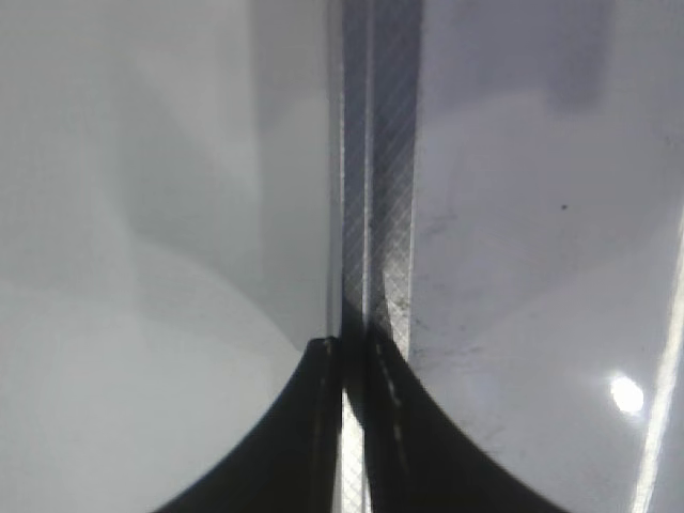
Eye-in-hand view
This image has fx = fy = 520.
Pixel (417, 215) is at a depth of 10 cm.
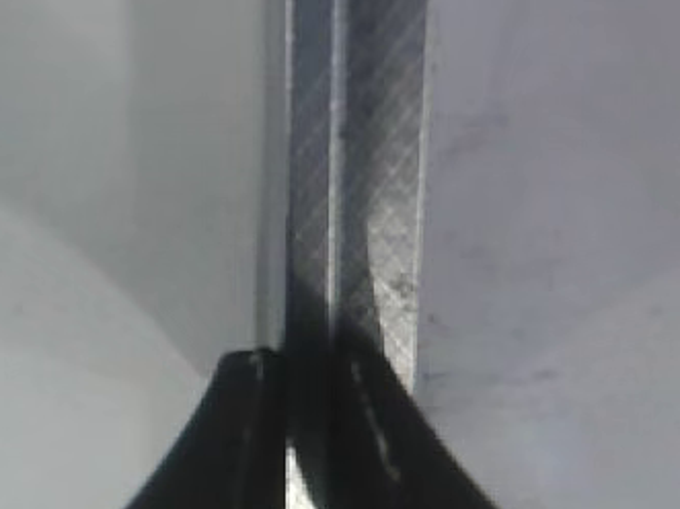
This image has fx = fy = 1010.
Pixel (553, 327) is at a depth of 11 cm.
